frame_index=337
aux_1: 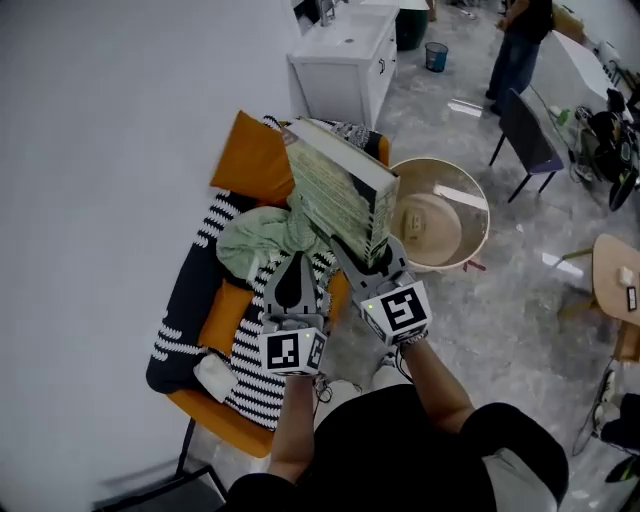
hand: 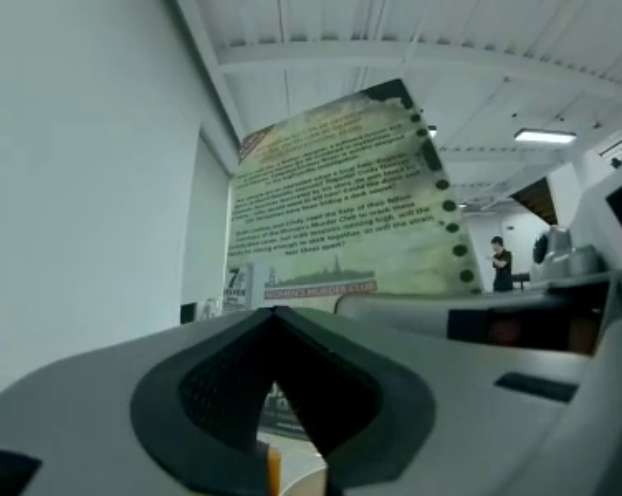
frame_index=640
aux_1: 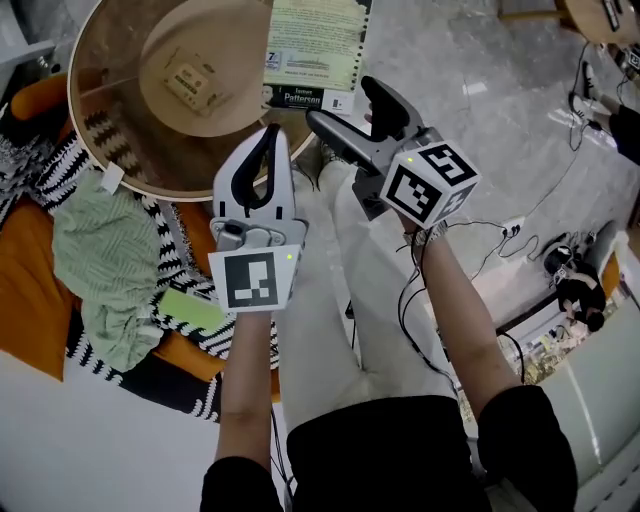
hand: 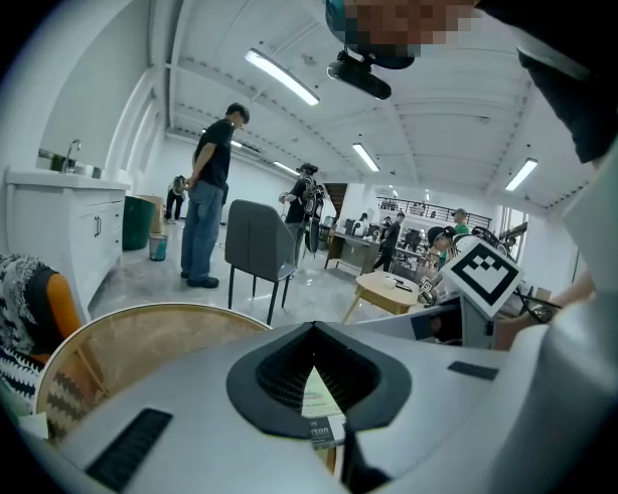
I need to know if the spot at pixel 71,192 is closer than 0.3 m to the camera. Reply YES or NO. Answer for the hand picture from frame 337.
NO
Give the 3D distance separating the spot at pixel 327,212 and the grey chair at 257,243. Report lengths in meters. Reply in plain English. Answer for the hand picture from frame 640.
Approximately 4.88 m.
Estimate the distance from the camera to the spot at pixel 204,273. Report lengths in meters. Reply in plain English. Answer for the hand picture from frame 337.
Estimated at 2.40 m.
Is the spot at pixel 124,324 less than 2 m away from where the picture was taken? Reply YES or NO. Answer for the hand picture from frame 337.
YES
